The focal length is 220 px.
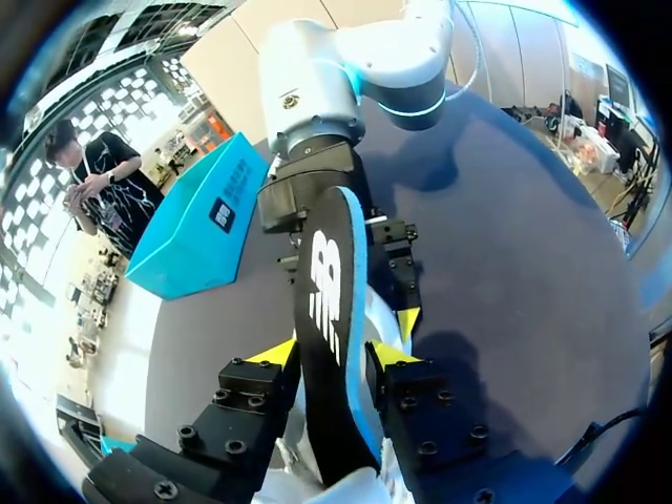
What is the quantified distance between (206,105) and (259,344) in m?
4.174

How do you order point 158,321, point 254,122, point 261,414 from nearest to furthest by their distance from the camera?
point 261,414 → point 158,321 → point 254,122

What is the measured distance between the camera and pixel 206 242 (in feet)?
1.059

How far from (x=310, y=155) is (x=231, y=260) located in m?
0.278

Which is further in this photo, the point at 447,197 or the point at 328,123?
the point at 447,197

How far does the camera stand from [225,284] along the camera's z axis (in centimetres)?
37.1

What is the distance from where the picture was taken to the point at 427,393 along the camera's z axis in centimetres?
6.8

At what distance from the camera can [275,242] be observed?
1.235 feet

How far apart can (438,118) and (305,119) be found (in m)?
0.197

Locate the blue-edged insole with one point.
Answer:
[329, 305]

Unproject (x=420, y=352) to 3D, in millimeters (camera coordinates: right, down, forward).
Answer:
(85, 94, 194)

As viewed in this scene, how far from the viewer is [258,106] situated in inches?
71.17

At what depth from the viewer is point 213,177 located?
360 mm

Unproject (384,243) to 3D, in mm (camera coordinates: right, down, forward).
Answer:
(40, -11, 172)

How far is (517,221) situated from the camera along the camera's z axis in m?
0.211

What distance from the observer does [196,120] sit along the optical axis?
272.9cm

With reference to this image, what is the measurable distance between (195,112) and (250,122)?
6.129ft
